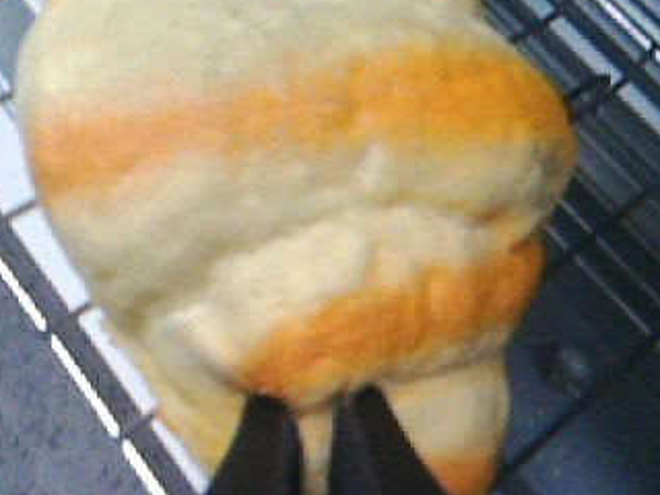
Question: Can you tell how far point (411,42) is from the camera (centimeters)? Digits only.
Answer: 10.6

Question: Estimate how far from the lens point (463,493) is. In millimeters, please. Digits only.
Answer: 114

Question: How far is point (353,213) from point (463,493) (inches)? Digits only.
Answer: 1.3

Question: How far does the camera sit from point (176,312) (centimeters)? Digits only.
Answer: 11.1

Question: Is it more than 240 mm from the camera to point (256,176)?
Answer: no

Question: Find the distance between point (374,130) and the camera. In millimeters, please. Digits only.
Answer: 103

